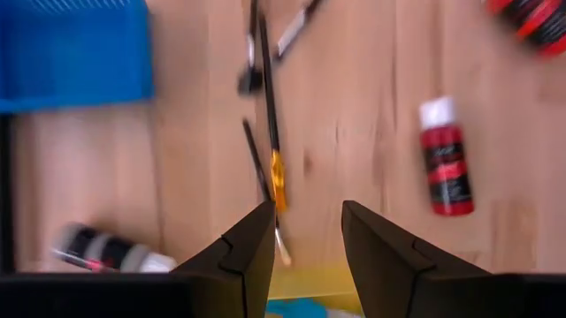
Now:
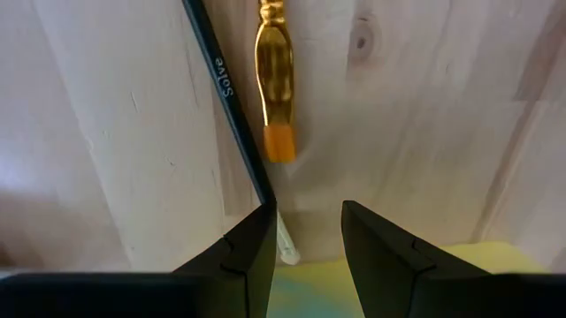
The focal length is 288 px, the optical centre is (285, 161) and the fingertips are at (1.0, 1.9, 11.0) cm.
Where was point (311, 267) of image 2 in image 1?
[301, 269]
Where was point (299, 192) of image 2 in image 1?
[290, 227]
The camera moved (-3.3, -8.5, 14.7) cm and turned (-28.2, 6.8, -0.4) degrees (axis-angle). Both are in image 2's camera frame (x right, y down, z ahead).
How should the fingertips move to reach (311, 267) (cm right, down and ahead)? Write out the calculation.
Same point in image 1: (301, 269)
Lens distortion: small
With the camera's turn undone = (301, 269) rotated by (28.2, -6.8, 0.4) degrees = (266, 122)
Shift in y = 122 - 267 = -145 px
Pixels from centre = 122 - 161 = -39 px
Depth = (focal length · move down - pixels from centre · move ahead) / shift = (288 · (-8.5) - (-39) · 14.7) / (-145) = (-2448 - (-573.3)) / (-145) = -1874.7 / (-145) = 12.9 cm
Right of the camera = (x - centre x) · depth / focal length = (311 - 285) · 12.9 / 288 = 1.2 cm
Down from the camera = (y - centre y) · depth / focal length = (267 - 161) · 12.9 / 288 = 4.7 cm
From the fingertips = (right, down, depth) - fingertips = (1.2, 4.7, 12.9) - (1.0, 1.9, 11.0) = (0.2, 2.8, 1.9) cm
Is that point where the fingertips would close? no
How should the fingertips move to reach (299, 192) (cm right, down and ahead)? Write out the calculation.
Same point in image 1: (290, 227)
Lens distortion: small
With the camera's turn undone = (290, 227) rotated by (28.2, -6.8, 0.4) degrees = (255, 82)
Shift in y = 82 - 192 = -110 px
Pixels from centre = 82 - 161 = -79 px
Depth = (focal length · move down - pixels from centre · move ahead) / shift = (288 · (-8.5) - (-79) · 14.7) / (-110) = (-2448 - (-1161.3)) / (-110) = -1286.7 / (-110) = 11.7 cm
Right of the camera = (x - centre x) · depth / focal length = (299 - 285) · 11.7 / 288 = 0.6 cm
Down from the camera = (y - centre y) · depth / focal length = (192 - 161) · 11.7 / 288 = 1.3 cm
From the fingertips = (right, down, depth) - fingertips = (0.6, 1.3, 11.7) - (1.0, 1.9, 11.0) = (-0.4, -0.6, 0.7) cm
Is that point where the fingertips would close? maybe
